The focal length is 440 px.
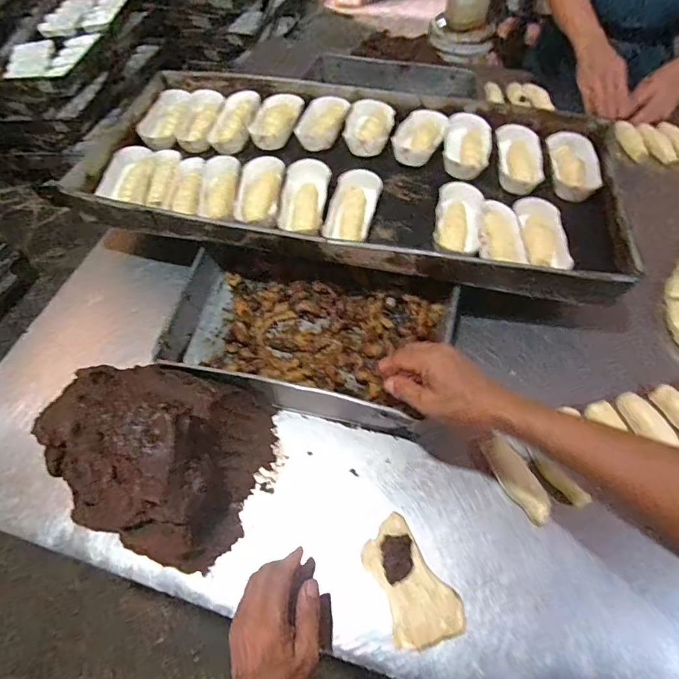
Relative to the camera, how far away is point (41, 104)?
1.617m

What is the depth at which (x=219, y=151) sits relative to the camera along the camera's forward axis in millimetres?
757

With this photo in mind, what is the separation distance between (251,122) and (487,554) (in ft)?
2.504

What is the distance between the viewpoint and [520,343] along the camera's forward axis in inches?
24.88

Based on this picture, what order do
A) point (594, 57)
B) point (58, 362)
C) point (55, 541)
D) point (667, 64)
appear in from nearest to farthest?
point (55, 541), point (58, 362), point (594, 57), point (667, 64)

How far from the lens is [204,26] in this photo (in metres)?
2.091

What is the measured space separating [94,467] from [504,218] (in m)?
0.610

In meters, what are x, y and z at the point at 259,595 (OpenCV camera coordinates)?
(-0.076, 0.243, 0.414)

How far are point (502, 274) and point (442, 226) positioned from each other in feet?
0.425

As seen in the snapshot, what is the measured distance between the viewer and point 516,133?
738 millimetres

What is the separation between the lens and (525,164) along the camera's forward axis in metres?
0.725

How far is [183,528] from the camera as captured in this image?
44.9cm

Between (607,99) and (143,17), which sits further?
(143,17)

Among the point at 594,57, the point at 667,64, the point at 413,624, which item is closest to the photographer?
the point at 413,624

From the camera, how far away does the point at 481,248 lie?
618 millimetres

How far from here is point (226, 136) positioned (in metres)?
0.775

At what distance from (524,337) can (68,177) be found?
2.359 feet

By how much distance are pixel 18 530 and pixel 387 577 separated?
0.435 metres

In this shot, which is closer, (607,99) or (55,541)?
(55,541)

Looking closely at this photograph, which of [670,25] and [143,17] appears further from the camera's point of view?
[143,17]

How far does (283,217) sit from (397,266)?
0.185 m

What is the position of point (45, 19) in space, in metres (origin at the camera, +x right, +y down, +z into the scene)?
(-1.281, -1.391, 1.902)

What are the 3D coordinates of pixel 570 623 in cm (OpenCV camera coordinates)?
(23.7, 29.2, 44.9)
